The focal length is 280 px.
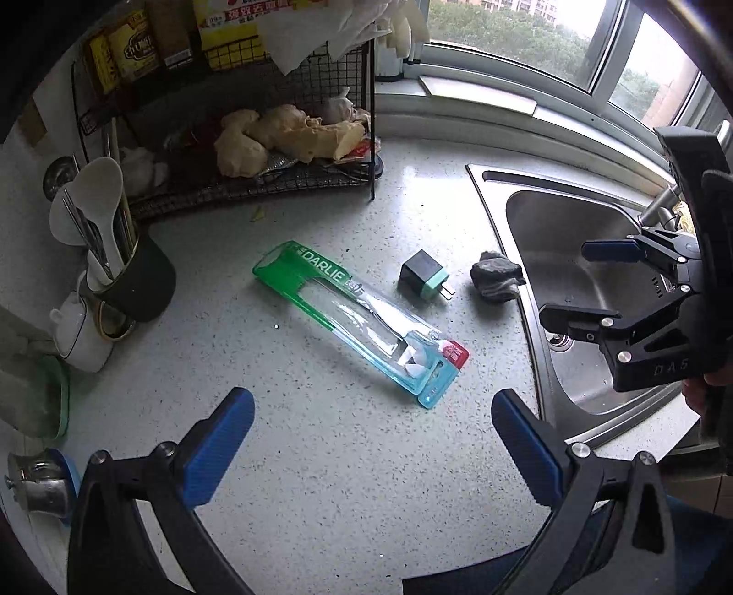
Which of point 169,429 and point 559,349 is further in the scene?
point 559,349

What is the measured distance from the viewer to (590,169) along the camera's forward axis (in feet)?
1.380

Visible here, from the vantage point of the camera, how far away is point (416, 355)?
0.820ft

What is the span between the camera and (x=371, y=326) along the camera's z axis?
26.4 centimetres

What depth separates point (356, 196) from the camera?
334 mm

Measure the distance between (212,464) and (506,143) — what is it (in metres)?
0.560

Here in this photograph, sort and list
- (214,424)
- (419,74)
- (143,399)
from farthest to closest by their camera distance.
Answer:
(419,74) → (143,399) → (214,424)

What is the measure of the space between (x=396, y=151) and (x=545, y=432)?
415 mm

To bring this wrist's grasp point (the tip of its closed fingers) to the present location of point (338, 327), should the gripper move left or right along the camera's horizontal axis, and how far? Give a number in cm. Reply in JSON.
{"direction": "left", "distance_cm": 3.0}

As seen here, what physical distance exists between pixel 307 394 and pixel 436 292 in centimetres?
15.8

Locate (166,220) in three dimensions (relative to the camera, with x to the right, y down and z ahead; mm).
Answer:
(-298, -127, 312)

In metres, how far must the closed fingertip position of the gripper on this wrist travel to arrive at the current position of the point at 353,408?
0.119

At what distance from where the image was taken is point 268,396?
23.5 centimetres

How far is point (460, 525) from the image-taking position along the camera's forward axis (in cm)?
19.0

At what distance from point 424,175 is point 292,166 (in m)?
0.183

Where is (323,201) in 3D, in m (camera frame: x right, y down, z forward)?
(-0.060, -0.133, 0.328)

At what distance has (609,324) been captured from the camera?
141 millimetres

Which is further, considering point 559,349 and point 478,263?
point 559,349

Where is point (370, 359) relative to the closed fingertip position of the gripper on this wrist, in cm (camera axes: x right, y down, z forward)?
(0.0, 1.0, 10.5)

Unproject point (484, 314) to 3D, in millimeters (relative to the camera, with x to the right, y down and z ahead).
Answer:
(119, 7, 277)

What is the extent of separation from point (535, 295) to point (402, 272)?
0.394m

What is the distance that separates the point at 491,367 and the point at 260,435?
0.229 meters

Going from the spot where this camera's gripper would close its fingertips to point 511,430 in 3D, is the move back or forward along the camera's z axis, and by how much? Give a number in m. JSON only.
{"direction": "back", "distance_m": 0.042}

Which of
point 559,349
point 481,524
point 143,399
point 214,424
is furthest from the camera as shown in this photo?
point 559,349

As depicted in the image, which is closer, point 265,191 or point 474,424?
point 474,424

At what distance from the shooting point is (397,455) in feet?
0.720

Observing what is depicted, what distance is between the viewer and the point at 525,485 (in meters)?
0.204
